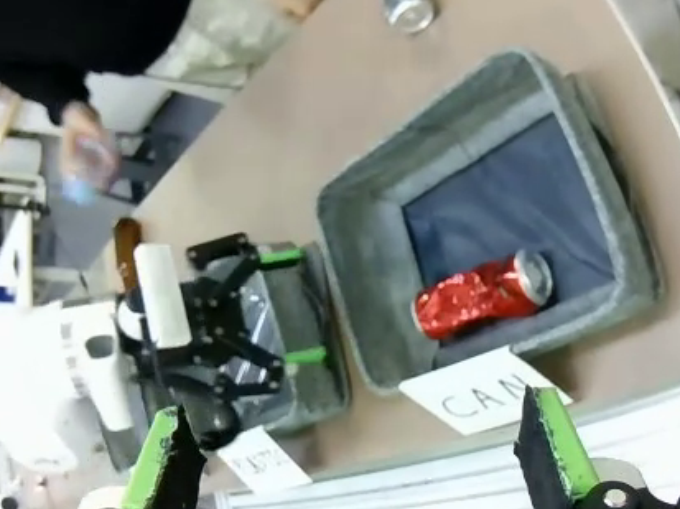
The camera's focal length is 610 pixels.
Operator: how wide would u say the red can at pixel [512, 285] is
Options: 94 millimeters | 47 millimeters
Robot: 47 millimeters
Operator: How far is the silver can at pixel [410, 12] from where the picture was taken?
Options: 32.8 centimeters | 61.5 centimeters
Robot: 61.5 centimeters
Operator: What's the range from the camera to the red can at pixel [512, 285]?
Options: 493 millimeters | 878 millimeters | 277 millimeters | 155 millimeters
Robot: 493 millimeters
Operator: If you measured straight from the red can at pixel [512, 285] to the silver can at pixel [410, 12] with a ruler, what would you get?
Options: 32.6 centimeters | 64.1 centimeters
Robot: 32.6 centimeters
